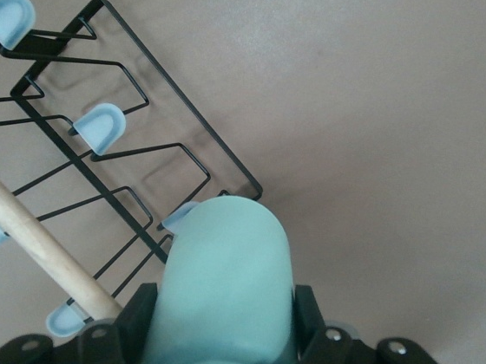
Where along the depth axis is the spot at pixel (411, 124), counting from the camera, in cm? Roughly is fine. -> 29 cm
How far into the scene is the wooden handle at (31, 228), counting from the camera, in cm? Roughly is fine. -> 17 cm
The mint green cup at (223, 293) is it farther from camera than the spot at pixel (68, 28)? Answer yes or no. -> No
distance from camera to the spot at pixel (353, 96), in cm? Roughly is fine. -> 29 cm
